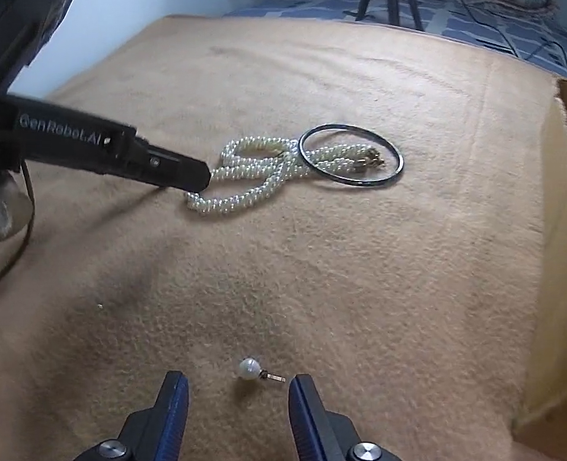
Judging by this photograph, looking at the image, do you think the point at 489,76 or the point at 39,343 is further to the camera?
the point at 489,76

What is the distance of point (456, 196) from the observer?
20.7cm

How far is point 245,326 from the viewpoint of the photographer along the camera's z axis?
0.155 metres

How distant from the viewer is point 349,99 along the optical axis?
0.989 ft

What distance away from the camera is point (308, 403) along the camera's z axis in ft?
0.317

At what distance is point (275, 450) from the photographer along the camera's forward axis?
0.381ft

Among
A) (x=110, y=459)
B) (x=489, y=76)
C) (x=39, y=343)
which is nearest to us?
(x=110, y=459)

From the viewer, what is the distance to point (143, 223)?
210mm

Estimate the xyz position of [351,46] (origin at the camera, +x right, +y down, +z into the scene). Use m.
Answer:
(0.090, -0.230, 0.410)

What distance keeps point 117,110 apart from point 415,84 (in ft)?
0.983

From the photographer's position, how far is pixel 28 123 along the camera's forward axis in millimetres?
107

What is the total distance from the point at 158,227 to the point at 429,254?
0.495 feet

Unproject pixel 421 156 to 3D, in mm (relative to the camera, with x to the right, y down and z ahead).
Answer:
(95, -52, 236)

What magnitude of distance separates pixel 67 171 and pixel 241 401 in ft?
0.812

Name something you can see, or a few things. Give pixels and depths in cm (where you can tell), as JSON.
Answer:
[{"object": "open cardboard box", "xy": [557, 288]}, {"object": "bangle", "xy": [352, 153]}, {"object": "single pearl earring", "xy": [249, 369], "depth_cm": 13.5}, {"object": "necklace", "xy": [260, 169]}]

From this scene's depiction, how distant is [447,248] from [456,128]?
0.451 ft

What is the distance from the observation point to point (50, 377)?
14.1 cm

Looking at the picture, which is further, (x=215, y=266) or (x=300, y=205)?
(x=300, y=205)
